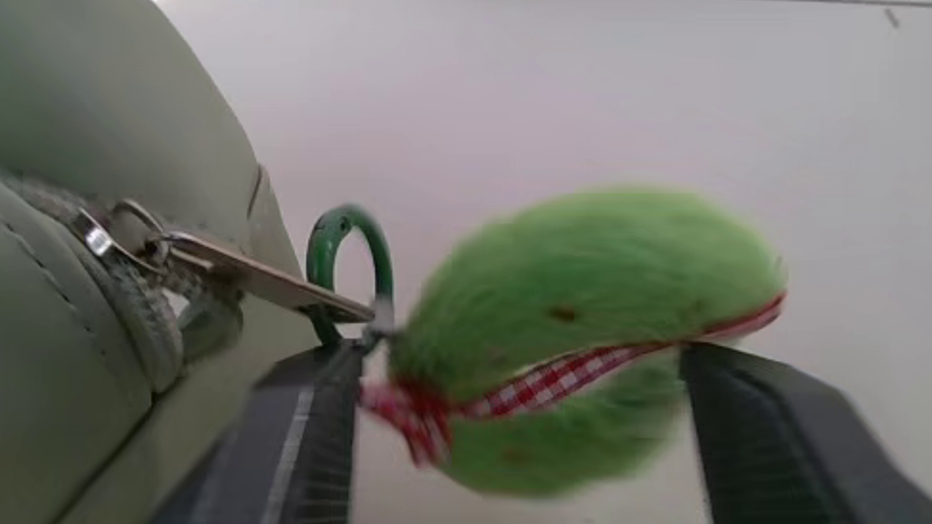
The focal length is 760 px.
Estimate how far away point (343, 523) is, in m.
0.08
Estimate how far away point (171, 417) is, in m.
0.10
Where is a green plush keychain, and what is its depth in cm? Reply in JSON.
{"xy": [534, 387], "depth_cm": 10.3}
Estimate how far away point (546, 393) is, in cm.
10.4
